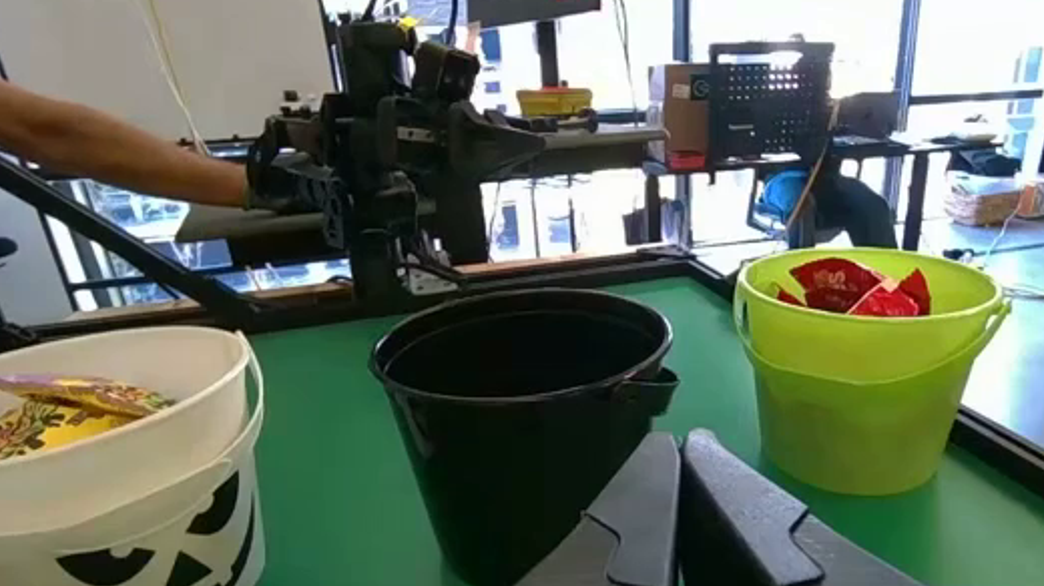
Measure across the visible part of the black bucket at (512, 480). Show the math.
Physical span ≈ 12.5 cm
Edge pixels: (417, 469), (670, 371)
Span in pixels = sqrt((670 - 417)^2 + (469 - 371)^2) = 271 px
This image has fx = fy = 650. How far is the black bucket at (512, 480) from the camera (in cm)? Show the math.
Depth = focal length * physical span / span in pixels = 650 * 12.5 / 271 = 30.0 cm
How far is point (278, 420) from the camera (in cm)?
49.3
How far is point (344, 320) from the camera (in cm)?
70.7
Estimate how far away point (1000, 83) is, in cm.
435.8
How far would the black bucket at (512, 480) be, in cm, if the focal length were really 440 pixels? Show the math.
Depth = focal length * physical span / span in pixels = 440 * 12.5 / 271 = 20.3 cm
